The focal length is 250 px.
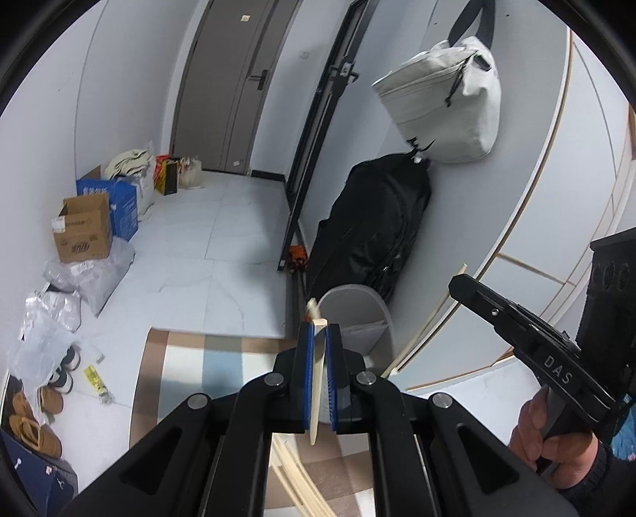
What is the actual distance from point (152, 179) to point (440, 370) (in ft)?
5.79

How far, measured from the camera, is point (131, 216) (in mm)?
1002

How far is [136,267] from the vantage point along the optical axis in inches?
36.79

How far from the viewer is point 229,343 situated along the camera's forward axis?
378 millimetres

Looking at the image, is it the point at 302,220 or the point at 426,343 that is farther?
the point at 302,220

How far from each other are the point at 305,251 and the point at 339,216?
0.73m

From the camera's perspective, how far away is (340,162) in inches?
41.52

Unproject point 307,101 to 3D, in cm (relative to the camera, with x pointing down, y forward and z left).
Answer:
(-159.9, 190.1, 9.3)

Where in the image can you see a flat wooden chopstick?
(317, 382)

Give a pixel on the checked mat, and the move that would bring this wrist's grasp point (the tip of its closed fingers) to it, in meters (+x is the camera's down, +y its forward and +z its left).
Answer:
(223, 362), offset (0.108, 0.215, 0.147)

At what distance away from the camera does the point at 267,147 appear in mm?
2149

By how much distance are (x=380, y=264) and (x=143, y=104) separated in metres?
1.94

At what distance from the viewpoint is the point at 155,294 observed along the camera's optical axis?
868 mm

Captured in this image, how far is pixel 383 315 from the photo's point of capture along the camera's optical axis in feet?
1.01

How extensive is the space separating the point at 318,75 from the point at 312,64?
5.12 inches

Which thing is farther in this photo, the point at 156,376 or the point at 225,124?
the point at 225,124

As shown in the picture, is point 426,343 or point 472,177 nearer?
point 472,177

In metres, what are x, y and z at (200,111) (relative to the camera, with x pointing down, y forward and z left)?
(-1.500, 1.753, 1.100)

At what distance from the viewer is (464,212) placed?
1.345 feet
